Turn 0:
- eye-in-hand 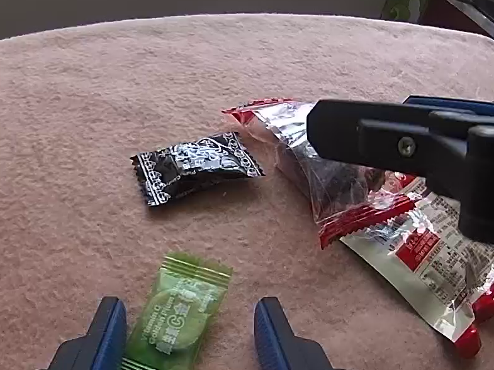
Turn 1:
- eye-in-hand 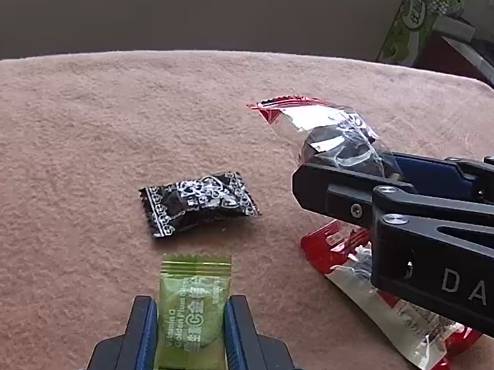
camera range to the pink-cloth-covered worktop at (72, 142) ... 7.6 inches.
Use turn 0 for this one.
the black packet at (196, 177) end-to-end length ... 1.9 inches.
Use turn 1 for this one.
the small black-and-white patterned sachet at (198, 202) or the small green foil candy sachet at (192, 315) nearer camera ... The small green foil candy sachet.
